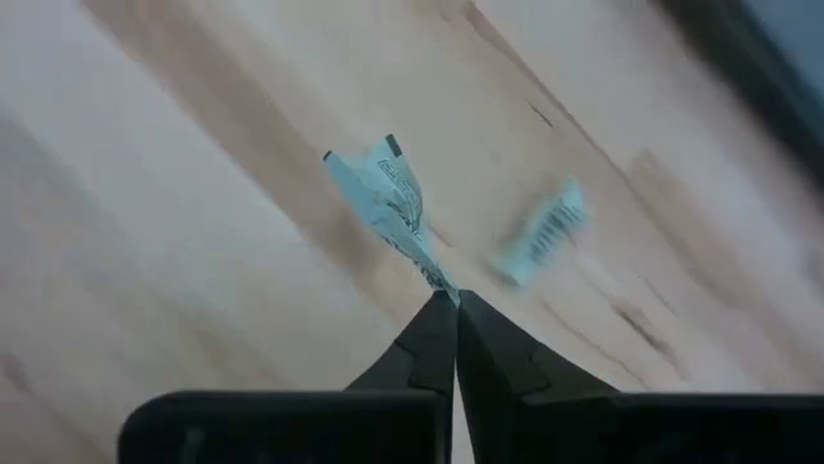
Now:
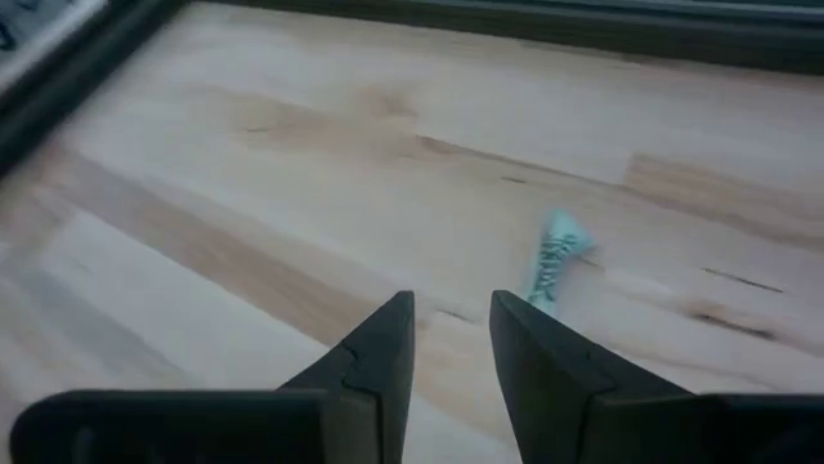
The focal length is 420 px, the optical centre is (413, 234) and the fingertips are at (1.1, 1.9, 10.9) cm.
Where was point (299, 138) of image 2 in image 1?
out of view
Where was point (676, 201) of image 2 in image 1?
[652, 209]
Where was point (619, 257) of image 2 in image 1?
[596, 243]
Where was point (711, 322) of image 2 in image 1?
[628, 323]
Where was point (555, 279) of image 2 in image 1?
[550, 246]
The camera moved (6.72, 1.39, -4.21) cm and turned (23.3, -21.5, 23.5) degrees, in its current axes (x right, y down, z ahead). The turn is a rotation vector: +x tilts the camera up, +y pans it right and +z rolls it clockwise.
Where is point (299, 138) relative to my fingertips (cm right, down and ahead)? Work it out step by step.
In image 1: out of view, so can't triangulate
Depth by eye ≈ 27.7 cm
Right of the camera = (x - centre x) * depth / focal length = (299 - 413) * 27.7 / 420 = -7.5 cm
Down from the camera = (y - centre y) * depth / focal length = (138 - 234) * 27.7 / 420 = -6.3 cm
Offset = (right, down, depth) - fingertips = (-7.5, -6.3, 27.7) - (1.1, 1.9, 10.9) = (-8.6, -8.2, 16.8) cm
Between the fingers? no
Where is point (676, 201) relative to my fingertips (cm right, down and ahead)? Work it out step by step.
In image 1: (652, 209)
Lens distortion: small
Corrected for the turn = (652, 209) rotated by (-23.3, 21.5, -23.5) degrees = (928, 231)
Parallax in x = 928 - 676 = 252 px
Pixels from centre = 928 - 413 = 515 px
Depth = (focal length * move right - pixels from centre * move ahead) / parallax = (420 * 6.72 - 515 * (-4.21)) / 252 = (2822.4 - (-2168.15)) / 252 = 4990.55 / 252 = 19.8 cm
Right of the camera = (x - centre x) * depth / focal length = (676 - 413) * 19.8 / 420 = 12.4 cm
Down from the camera = (y - centre y) * depth / focal length = (201 - 234) * 19.8 / 420 = -1.6 cm
Offset = (right, down, depth) - fingertips = (12.4, -1.6, 19.8) - (1.1, 1.9, 10.9) = (11.3, -3.5, 8.9) cm
Between the fingers? no
